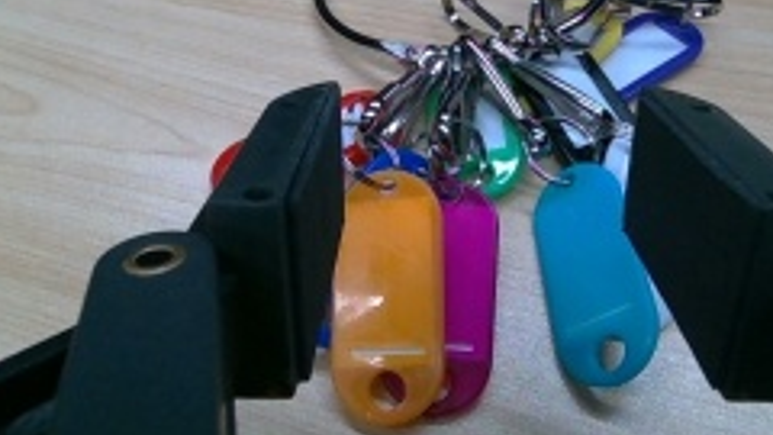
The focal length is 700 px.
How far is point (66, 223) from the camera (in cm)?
15.8
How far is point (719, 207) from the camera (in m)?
0.078
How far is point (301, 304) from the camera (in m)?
0.075
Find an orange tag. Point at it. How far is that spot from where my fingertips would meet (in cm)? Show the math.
Where the fingertips would meet: pixel (485, 156), depth ≈ 11.2 cm
Orange tag: pixel (391, 272), depth ≈ 13.4 cm
Ahead = object depth - fingertip depth = 13.4 - 11.2 = 2.2 cm
Right of the fingertips ≈ -1.6 cm
Down from the fingertips ≈ 2.3 cm
Straight-line distance = sqrt(ahead^2 + right^2 + down^2) = sqrt(2.2^2 + (-1.6)^2 + 2.3^2) = 3.6 cm
